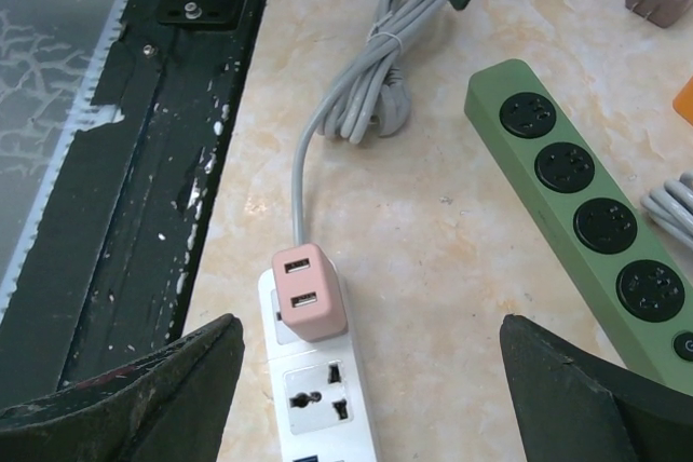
If someone who confuses left with right were asked to point at the object on the right here, which would they point at, the green power strip or the plug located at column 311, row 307?
The plug.

Sideways bump of the green power strip with the gripper: trailing edge is left or right, camera view?
Left.

